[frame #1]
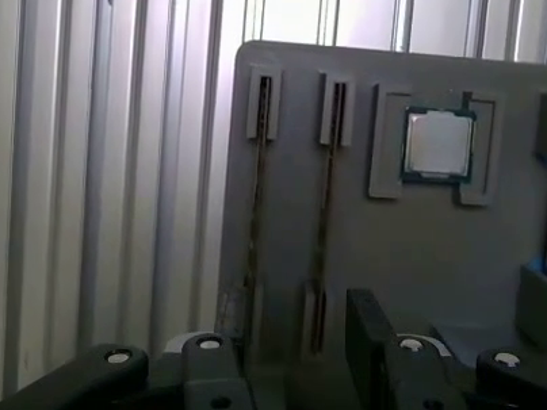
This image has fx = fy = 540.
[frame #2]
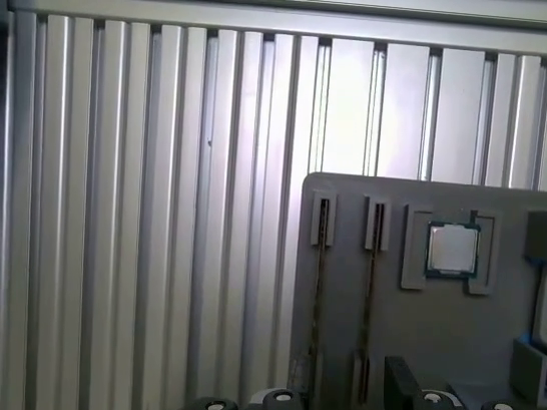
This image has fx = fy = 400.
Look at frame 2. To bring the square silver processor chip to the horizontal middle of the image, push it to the left.
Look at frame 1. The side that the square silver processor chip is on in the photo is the right.
